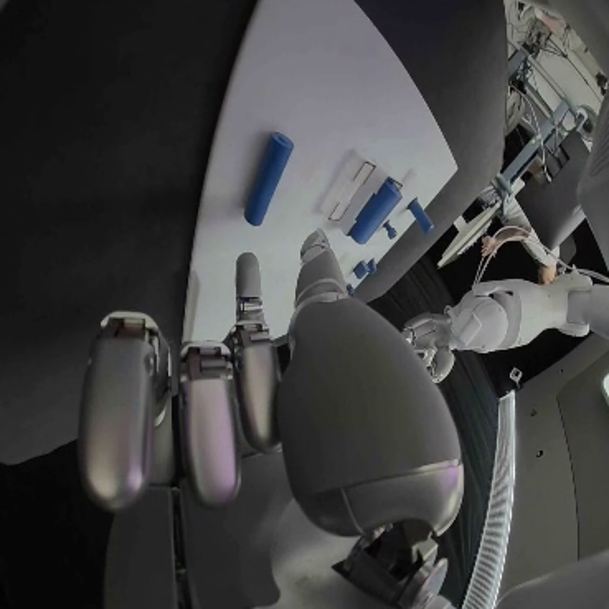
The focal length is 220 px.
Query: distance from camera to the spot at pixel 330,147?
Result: It's about 15.0 centimeters away.
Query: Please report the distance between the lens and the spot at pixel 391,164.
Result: Roughly 20.8 centimeters.
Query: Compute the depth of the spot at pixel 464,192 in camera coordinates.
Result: It's about 45.4 centimeters away.
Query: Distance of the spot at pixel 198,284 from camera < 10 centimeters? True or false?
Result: false
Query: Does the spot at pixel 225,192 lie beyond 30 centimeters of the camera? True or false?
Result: false
